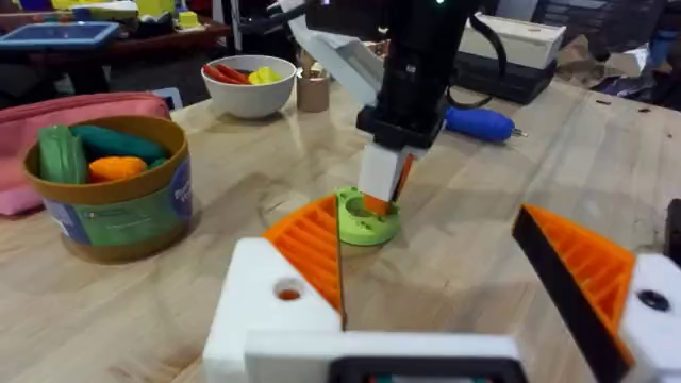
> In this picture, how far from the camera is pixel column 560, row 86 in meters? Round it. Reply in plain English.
That's 0.85 m.
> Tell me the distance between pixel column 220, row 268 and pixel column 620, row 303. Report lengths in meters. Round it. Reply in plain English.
I'd say 0.33 m.
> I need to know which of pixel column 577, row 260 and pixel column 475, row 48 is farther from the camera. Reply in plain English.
It would be pixel column 475, row 48.
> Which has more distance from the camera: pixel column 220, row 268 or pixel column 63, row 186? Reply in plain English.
That would be pixel column 220, row 268.
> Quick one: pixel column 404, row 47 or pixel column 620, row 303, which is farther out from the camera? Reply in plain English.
The farther one is pixel column 404, row 47.
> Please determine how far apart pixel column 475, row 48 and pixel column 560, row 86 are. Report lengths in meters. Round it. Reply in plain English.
0.22 m
